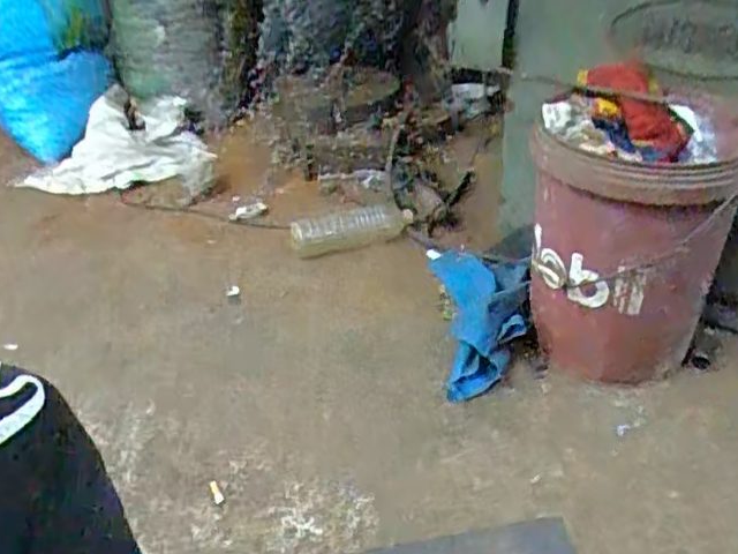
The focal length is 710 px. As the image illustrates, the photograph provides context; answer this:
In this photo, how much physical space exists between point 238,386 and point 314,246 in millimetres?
423

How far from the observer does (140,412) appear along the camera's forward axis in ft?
3.470

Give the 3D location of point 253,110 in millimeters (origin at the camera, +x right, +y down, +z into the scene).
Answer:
(-219, -316, 1364)

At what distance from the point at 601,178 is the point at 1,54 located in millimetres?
1235

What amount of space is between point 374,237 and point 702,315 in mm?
662

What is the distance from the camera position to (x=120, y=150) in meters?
1.662

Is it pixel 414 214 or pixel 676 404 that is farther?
pixel 414 214

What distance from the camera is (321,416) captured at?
100.3cm

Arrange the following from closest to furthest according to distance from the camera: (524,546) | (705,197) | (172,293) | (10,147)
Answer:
(524,546) < (705,197) < (172,293) < (10,147)

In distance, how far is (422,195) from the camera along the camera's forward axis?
1.471 metres

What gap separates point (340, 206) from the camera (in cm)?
153.4

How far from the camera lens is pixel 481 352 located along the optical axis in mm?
1098

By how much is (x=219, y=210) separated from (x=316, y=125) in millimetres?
266

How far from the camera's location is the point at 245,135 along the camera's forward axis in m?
1.407

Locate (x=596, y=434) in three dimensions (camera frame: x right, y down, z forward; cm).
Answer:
(32.2, 22.3, 98.5)

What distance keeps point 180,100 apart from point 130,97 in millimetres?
214

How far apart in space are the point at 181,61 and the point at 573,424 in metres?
1.016

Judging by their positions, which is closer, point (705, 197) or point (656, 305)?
point (705, 197)

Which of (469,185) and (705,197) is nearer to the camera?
(705,197)

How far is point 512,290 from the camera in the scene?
3.824 feet

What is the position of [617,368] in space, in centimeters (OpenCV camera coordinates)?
(37.9, 14.0, 105.9)

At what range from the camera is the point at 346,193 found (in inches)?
62.07

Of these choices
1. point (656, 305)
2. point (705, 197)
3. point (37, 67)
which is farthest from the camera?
point (37, 67)
